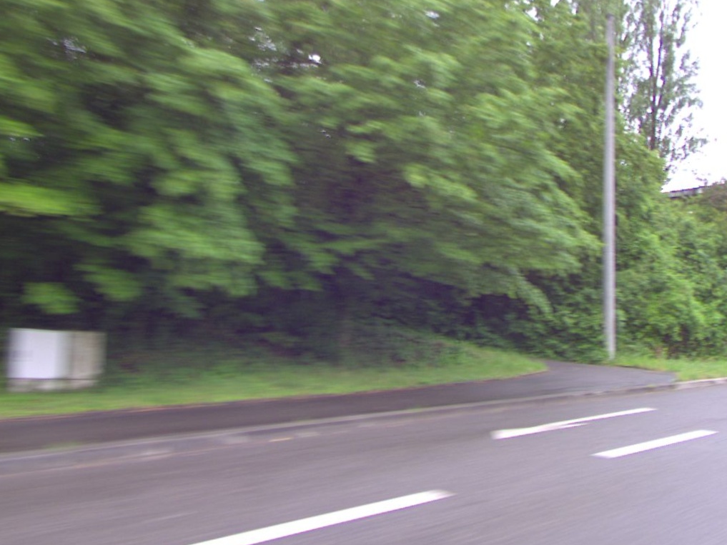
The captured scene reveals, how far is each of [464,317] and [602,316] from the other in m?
4.95

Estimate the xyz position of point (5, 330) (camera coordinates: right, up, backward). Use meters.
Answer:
(-6.14, -0.95, -11.78)

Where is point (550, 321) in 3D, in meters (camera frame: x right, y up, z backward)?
(6.61, -1.69, -25.63)

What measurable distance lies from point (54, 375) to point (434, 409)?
21.7 ft

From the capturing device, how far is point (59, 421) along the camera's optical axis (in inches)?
351

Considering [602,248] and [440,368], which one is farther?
[602,248]

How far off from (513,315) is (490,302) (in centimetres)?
182

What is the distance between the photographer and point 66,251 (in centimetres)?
1303

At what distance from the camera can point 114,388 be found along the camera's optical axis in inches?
467

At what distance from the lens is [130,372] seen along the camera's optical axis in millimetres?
13376

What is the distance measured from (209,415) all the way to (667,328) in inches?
762

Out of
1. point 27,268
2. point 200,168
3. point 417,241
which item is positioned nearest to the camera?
point 200,168

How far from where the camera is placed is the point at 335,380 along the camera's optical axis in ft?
46.1

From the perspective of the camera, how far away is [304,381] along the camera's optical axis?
13.3 meters

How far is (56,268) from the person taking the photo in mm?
14123

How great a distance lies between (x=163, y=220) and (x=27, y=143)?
3269mm

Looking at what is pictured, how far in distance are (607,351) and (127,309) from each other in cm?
1597

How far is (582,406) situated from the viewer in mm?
12872

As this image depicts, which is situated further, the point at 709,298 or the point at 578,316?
the point at 709,298

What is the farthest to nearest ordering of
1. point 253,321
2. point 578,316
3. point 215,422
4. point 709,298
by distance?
point 709,298 > point 578,316 > point 253,321 > point 215,422

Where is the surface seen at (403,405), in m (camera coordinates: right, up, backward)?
(0.64, -2.07, -11.43)

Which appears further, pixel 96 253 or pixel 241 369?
pixel 241 369

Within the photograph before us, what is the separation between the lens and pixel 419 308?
92.7ft
